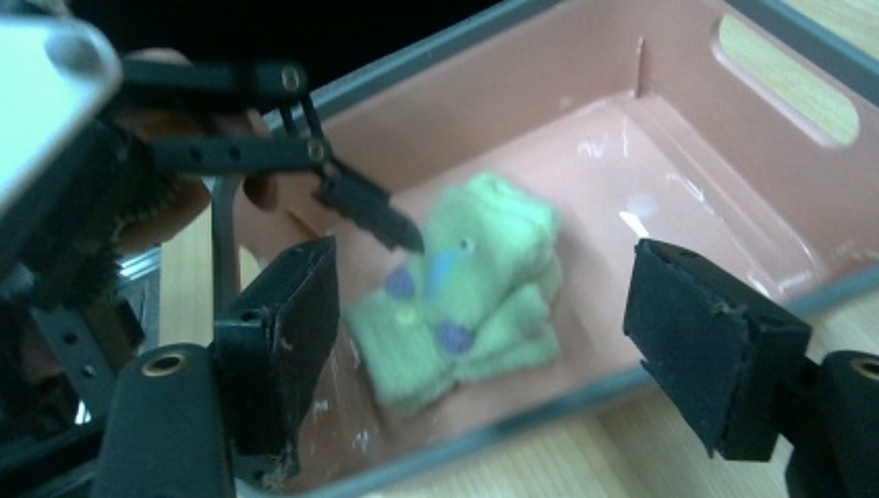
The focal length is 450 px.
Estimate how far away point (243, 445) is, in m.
0.069
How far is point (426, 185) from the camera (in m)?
0.303
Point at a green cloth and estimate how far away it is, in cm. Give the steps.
Position in the image: (450, 326)
Opposite edges: (354, 337), (552, 252)
Span in the image = sqrt((552 - 354)^2 + (337 - 252)^2) = 215 px
Real span ≈ 10.2 cm
Depth = focal length * real span / span in the image = 450 * 10.2 / 215 = 21.3 cm
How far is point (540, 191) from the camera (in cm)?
27.3
